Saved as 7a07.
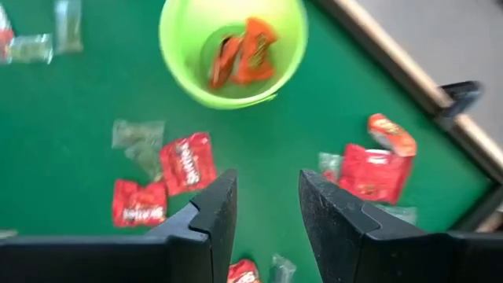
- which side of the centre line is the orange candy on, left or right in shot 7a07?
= right
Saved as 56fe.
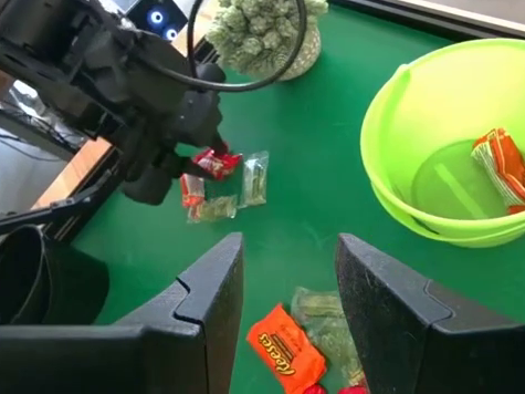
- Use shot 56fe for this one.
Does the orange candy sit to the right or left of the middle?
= right
